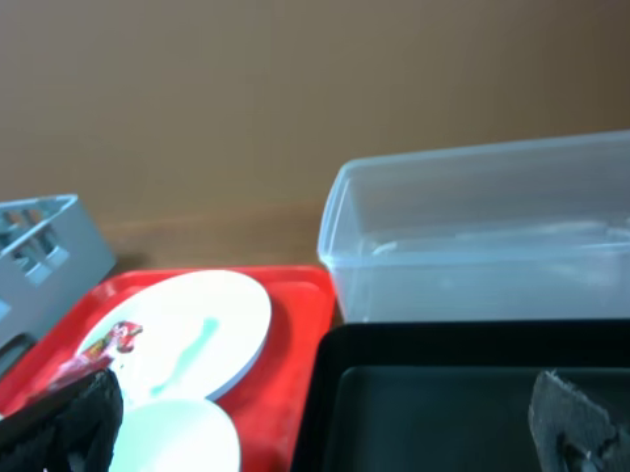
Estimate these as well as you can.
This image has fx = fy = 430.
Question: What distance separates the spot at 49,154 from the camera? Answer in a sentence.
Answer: The camera sees the spot at 49,154 at a depth of 650 millimetres.

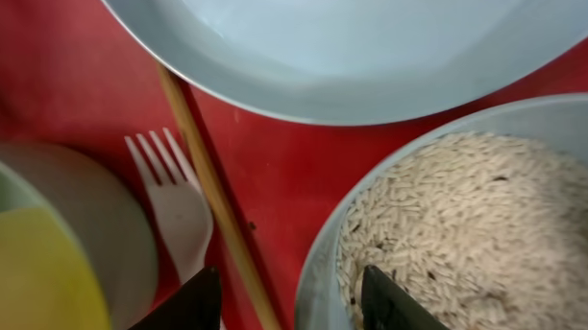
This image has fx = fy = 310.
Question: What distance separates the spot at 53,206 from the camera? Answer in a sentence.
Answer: The camera sees the spot at 53,206 at a depth of 94 millimetres.

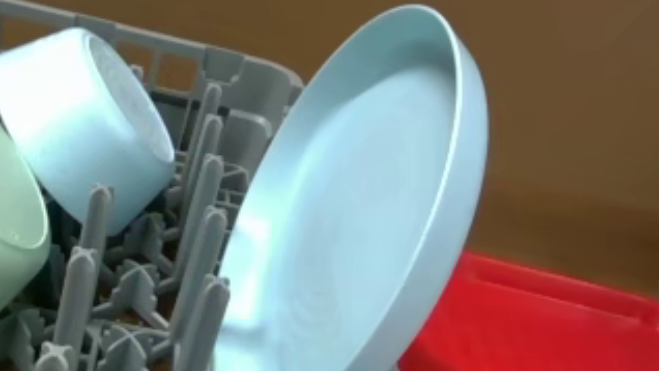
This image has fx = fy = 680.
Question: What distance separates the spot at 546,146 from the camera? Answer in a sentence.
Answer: The camera sees the spot at 546,146 at a depth of 715 millimetres.

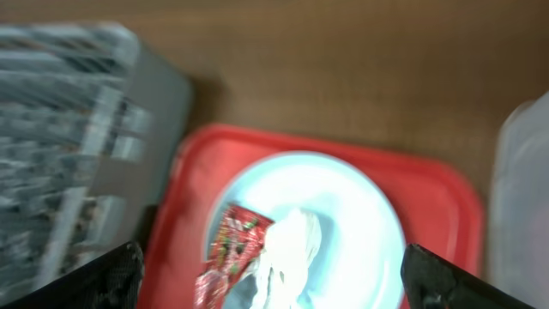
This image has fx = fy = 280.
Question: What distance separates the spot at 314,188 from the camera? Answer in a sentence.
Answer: The camera sees the spot at 314,188 at a depth of 278 millimetres.

